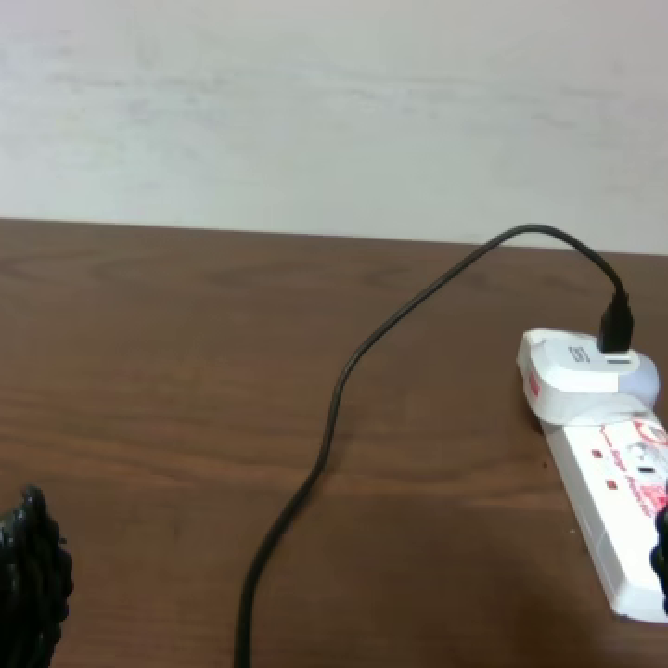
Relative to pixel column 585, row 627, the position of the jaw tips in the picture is higher.
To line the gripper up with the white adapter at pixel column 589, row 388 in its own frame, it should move 0.132 metres to the right and 0.095 metres down.
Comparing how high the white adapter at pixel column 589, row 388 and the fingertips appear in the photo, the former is higher.
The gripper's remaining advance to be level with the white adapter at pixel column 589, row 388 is 0.217 metres.
